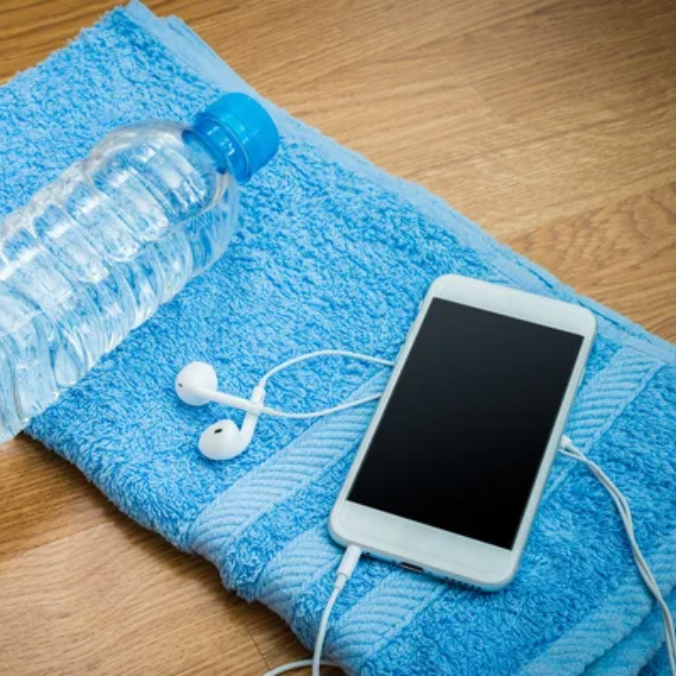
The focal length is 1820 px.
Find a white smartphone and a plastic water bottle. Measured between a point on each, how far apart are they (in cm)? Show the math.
White smartphone: pixel (465, 431), depth ~ 66.8 cm
Plastic water bottle: pixel (21, 315), depth ~ 70.5 cm
Offset across the image ~ 17.2 cm
Depth offset = 70.5 - 66.8 = 3.7 cm
Total distance = sqrt(offset across the image**2 + depth offset**2) = sqrt(17.2**2 + 3.7**2) = 17.6 cm
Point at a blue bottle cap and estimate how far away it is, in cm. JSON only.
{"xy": [239, 134], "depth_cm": 70.4}
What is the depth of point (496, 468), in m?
0.659
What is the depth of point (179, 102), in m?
0.768
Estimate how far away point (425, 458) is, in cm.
66.2
